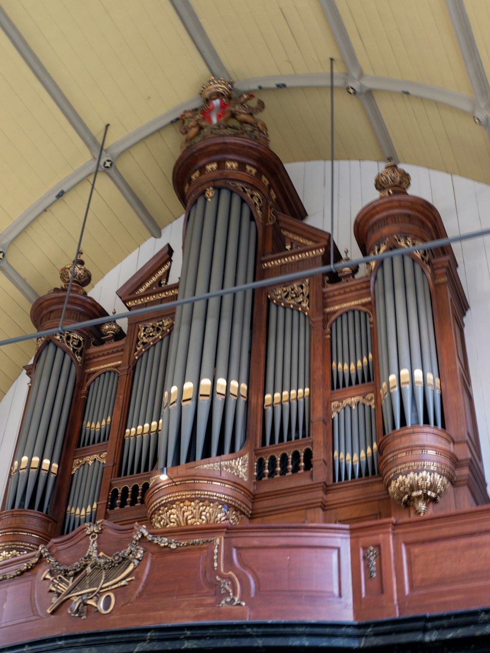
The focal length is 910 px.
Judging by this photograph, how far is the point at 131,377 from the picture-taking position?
32.2ft

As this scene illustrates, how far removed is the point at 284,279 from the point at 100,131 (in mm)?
4422

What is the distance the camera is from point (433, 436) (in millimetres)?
7422

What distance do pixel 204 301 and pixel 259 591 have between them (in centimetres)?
351

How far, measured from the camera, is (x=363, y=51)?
9.96 m

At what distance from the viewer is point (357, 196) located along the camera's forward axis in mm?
11148

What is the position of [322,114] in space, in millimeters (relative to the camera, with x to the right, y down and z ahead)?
(945, -2597, 11078)

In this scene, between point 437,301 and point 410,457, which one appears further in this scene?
point 437,301

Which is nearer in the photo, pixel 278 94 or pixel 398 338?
pixel 398 338

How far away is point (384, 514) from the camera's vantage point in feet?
24.9

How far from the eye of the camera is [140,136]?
11.3 metres

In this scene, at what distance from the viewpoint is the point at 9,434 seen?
37.5 ft

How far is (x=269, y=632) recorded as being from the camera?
20.6 ft

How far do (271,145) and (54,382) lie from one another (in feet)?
13.8

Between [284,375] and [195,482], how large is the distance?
1.53 metres

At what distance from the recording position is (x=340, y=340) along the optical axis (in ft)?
29.3

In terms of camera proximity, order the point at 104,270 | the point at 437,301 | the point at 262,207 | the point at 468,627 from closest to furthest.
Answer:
1. the point at 468,627
2. the point at 437,301
3. the point at 262,207
4. the point at 104,270

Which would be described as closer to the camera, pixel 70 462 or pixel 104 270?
pixel 70 462

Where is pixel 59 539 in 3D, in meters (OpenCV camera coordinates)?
(-1.54, 1.77, 7.50)

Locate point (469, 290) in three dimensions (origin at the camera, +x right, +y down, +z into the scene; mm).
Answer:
(2393, -381, 9641)

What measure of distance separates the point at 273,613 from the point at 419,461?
1.76m

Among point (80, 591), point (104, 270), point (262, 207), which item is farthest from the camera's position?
point (104, 270)

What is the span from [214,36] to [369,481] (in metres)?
5.66
